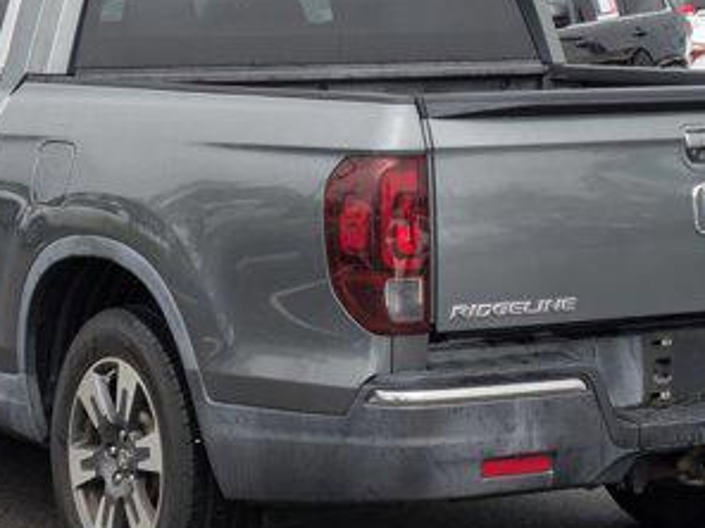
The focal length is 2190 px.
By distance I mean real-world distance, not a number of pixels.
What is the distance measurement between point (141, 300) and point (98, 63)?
79 cm

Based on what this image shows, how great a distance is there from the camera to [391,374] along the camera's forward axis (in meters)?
4.88

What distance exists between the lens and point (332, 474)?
4979 millimetres

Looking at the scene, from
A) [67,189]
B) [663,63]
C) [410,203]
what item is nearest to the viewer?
[410,203]

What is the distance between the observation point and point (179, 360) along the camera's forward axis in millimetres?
5431

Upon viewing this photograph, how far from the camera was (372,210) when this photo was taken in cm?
483

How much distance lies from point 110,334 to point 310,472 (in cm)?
83

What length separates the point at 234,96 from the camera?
527cm

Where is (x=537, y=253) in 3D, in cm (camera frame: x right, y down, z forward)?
(42, -2, 496)

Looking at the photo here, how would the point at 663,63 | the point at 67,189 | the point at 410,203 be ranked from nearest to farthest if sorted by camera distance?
the point at 410,203
the point at 67,189
the point at 663,63

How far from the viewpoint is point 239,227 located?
5117 mm

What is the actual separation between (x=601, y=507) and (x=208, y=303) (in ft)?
7.00

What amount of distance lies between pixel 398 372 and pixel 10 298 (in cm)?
152

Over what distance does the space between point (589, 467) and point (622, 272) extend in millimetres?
459

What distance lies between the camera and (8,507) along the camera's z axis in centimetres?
682

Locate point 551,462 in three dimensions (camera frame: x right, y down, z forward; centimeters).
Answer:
(45, 45, 496)

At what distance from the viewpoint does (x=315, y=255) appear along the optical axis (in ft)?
16.2

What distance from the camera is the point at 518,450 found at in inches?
193

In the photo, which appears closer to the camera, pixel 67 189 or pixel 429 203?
pixel 429 203

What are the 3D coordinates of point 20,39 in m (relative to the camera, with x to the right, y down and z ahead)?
(-0.94, -0.64, 6.18)

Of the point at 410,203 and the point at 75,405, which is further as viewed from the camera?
the point at 75,405

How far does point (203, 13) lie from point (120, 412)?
4.40ft

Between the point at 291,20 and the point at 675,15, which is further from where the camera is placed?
the point at 675,15
